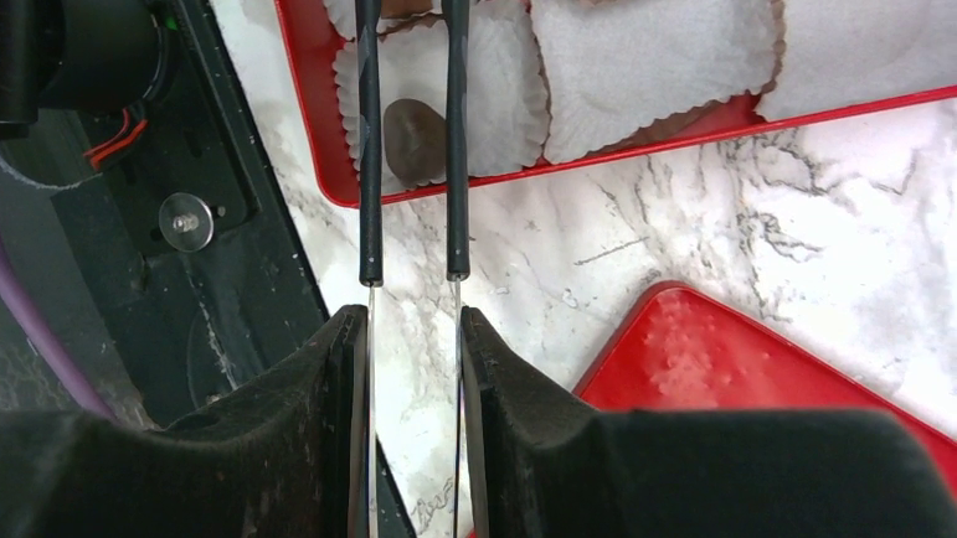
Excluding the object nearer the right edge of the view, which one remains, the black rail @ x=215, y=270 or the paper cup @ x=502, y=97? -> The black rail.
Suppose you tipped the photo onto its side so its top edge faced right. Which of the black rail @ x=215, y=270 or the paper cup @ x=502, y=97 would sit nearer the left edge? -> The black rail.
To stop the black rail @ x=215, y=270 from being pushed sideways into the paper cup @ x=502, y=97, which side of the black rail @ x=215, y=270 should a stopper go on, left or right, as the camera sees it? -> Right.
